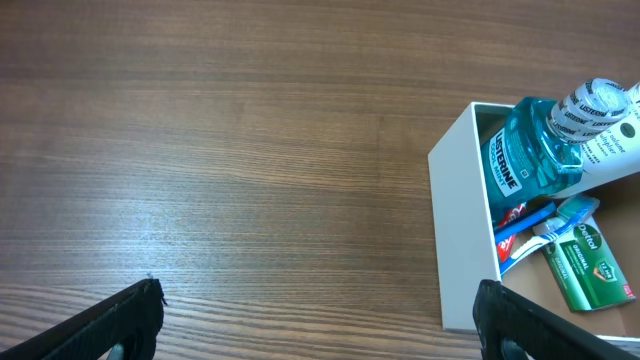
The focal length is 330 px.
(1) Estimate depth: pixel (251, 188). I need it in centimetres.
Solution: 34.4 centimetres from the camera.
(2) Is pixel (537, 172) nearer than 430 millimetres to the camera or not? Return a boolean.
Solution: true
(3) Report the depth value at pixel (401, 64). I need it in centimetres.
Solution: Around 42.9 centimetres.
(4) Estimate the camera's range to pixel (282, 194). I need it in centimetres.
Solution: 34.4 centimetres.
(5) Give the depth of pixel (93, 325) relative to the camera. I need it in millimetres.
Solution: That's 67 millimetres.
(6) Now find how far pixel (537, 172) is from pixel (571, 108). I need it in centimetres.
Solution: 5.3 centimetres
